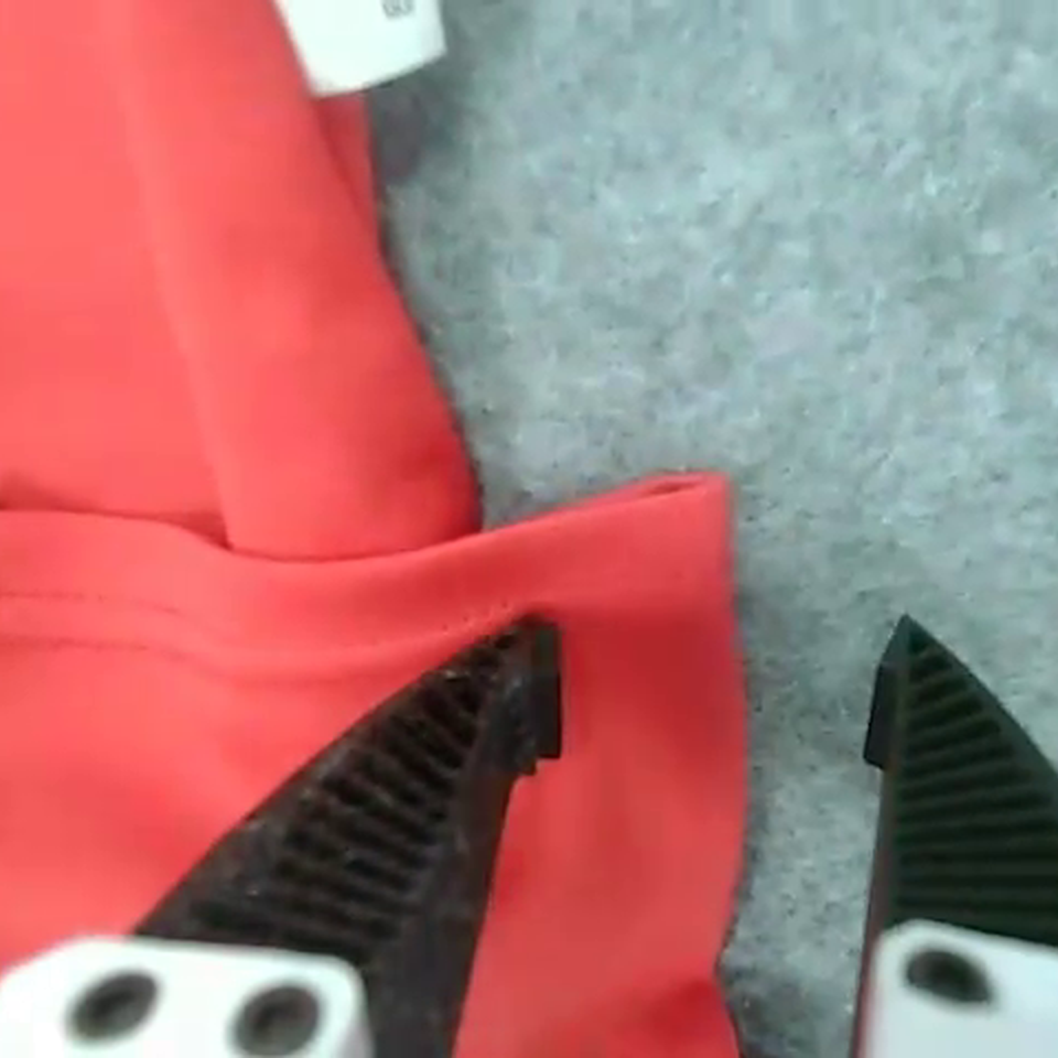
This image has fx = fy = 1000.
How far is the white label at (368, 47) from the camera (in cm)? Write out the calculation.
Real size ≈ 1.5 cm
Edge pixels: (294, 47), (446, 47)
Size in the image = 446 - 294 = 152 px
Depth = focal length * real size / size in the image = 1000 * 1.5 / 152 = 9.9 cm
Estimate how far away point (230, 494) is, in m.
0.120
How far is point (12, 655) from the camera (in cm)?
13.3
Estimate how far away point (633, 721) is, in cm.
13.4
